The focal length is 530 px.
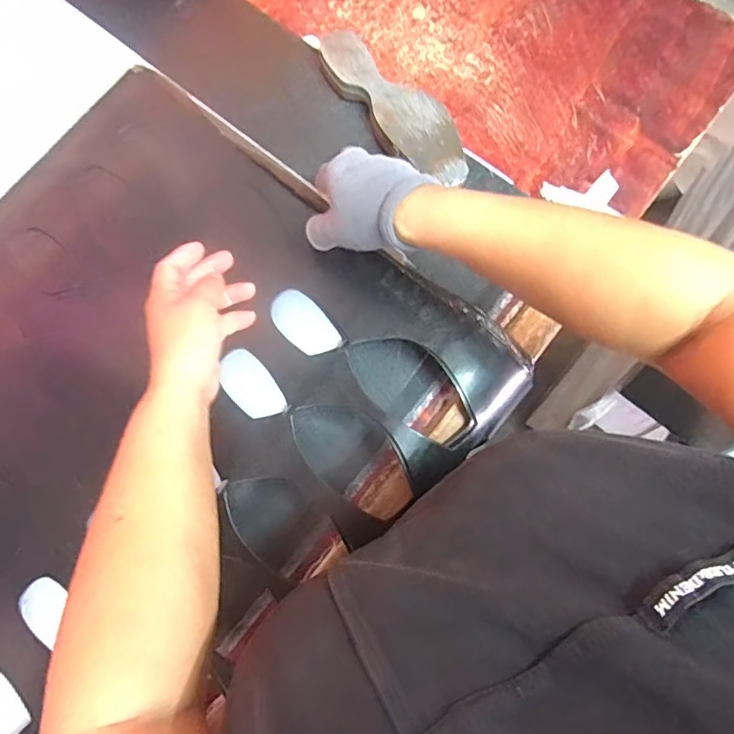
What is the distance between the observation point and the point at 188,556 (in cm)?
31.0

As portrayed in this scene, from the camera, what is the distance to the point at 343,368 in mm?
433

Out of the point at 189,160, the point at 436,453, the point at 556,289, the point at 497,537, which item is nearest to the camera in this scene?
the point at 497,537

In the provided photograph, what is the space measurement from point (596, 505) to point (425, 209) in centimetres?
21.7

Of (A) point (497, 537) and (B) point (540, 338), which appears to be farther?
(B) point (540, 338)

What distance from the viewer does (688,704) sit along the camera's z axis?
149 mm

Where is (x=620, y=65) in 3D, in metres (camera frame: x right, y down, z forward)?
(0.258, -0.305, 0.535)

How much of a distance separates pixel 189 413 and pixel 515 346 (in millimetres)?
264

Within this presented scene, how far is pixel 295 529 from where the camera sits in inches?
17.70

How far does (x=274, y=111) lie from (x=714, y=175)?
3.859ft

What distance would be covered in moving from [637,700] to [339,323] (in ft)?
1.100

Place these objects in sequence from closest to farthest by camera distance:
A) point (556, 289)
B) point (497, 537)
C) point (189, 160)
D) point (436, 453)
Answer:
point (497, 537) < point (556, 289) < point (436, 453) < point (189, 160)

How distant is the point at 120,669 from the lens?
26.1 cm

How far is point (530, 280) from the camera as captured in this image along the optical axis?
328 millimetres

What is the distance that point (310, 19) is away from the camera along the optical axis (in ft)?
1.819

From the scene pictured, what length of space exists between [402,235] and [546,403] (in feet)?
3.251

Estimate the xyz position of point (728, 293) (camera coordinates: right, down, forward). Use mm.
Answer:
(184, -38, 269)

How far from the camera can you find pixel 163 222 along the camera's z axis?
0.465 m

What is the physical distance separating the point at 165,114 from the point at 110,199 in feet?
0.302

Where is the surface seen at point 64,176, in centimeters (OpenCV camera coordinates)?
(-27.3, -17.2, 47.6)

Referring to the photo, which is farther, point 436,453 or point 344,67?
point 344,67

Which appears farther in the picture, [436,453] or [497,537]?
[436,453]

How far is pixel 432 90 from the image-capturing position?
0.536m
